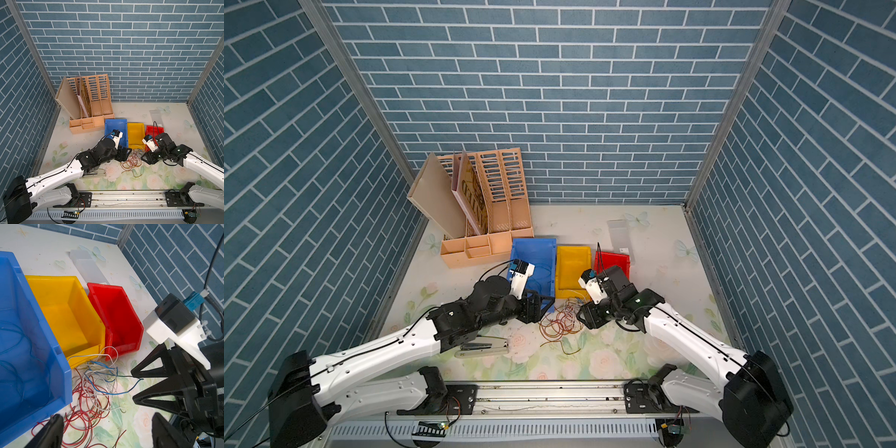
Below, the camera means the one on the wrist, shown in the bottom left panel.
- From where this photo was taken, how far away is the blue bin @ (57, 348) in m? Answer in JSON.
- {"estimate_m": 0.165}
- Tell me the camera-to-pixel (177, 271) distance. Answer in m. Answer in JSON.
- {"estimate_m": 0.573}
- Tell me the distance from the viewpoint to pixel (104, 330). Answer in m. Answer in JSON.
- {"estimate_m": 0.272}
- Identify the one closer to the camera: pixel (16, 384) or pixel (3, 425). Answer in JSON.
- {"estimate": "pixel (3, 425)"}
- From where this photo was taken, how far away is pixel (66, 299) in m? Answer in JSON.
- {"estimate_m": 0.325}
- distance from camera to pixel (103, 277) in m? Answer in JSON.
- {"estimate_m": 0.452}
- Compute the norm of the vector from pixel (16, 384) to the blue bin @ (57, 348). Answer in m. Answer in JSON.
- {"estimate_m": 0.122}
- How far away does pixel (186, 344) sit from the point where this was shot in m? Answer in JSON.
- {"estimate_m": 0.145}
